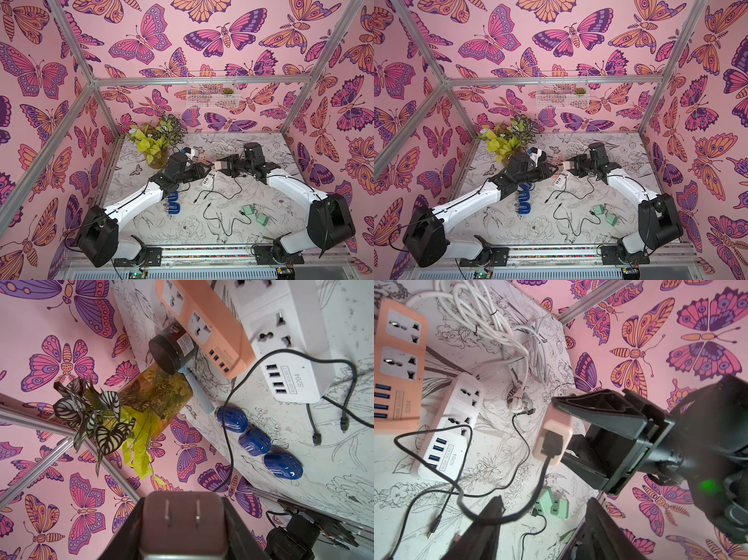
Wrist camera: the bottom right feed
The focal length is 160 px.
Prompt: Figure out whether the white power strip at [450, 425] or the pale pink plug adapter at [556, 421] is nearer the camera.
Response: It looks like the pale pink plug adapter is nearer.

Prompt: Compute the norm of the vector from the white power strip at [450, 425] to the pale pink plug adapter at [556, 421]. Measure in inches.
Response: approx 7.0 in

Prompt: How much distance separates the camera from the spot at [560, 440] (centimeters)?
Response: Estimated at 12.7 cm.

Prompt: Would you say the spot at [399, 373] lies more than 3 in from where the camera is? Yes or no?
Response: Yes.

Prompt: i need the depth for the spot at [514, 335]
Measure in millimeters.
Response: The depth is 411 mm.

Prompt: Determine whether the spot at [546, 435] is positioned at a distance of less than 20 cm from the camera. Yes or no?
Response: Yes.

